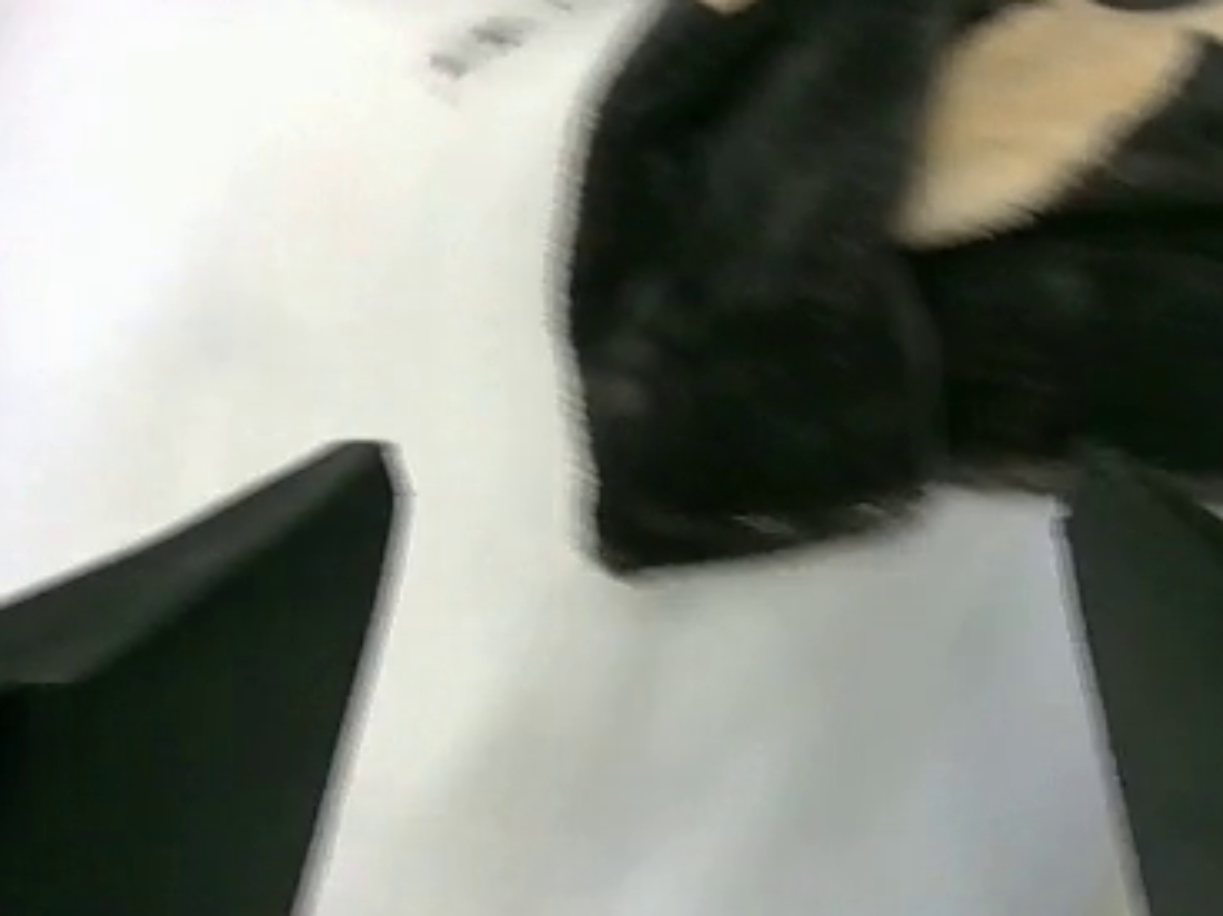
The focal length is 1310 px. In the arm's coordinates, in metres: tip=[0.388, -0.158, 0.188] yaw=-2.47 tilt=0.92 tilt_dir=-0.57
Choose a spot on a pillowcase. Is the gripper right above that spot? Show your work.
Pillowcase: pixel (1168, 148)
Spot straight below the gripper: (883, 421)
Gap right in the picture ≈ 0.039 m
Gap up in the picture ≈ 0.042 m
Picture right, in the arm's axes = (cos(yaw), sin(yaw)) = (cos(-2.47), sin(-2.47)) = (-0.783, -0.622)
Picture up, in the arm's axes = (-sin(yaw), cos(yaw)) = (0.622, -0.783)
Move = gap right × picture right + gap up × picture up = 0.039 × (-0.783, -0.622) + 0.042 × (0.622, -0.783) = (-0.004, -0.057) m
Goal = tip + move = (0.388, -0.158) + (-0.004, -0.057) = (0.384, -0.215) m
Length of the move = √((-0.004)² + (-0.057)²) = 0.057 m
Lined up (within 0.02 m)? 0.057 ≥ 0.02, so no
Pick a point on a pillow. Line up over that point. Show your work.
Pillow: pixel (271, 314)
Spot straight below the gripper: (883, 421)
Gap right in the picture ≈ -0.161 m
Gap up in the picture ≈ 0.014 m
Picture right, in the arm's axes = (cos(yaw), sin(yaw)) = (cos(-2.47), sin(-2.47)) = (-0.783, -0.622)
Picture up, in the arm's axes = (-sin(yaw), cos(yaw)) = (0.622, -0.783)
Move = gap right × picture right + gap up × picture up = -0.161 × (-0.783, -0.622) + 0.014 × (0.622, -0.783) = (0.135, 0.089) m
Goal = tip + move = (0.388, -0.158) + (0.135, 0.089) = (0.523, -0.069) m
Length of the move = √(0.135² + 0.089²) = 0.162 m
Already lined up (within 0.02 m)? 0.162 ≥ 0.02, so no
